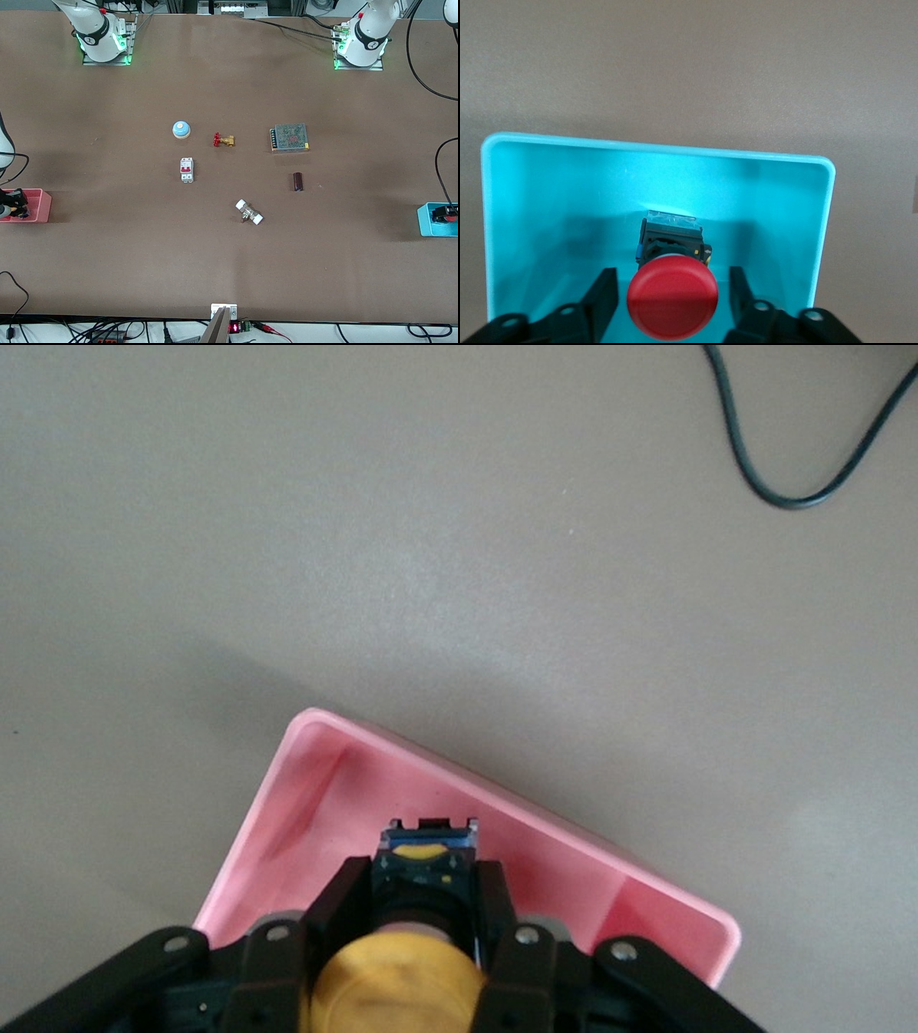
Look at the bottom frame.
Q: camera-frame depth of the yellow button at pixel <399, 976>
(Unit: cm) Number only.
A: 11
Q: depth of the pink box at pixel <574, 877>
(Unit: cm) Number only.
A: 23
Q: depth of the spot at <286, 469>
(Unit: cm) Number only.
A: 22
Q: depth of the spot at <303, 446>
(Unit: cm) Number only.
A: 22
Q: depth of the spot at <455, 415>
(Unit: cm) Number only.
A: 22
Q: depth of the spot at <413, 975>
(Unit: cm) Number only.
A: 11
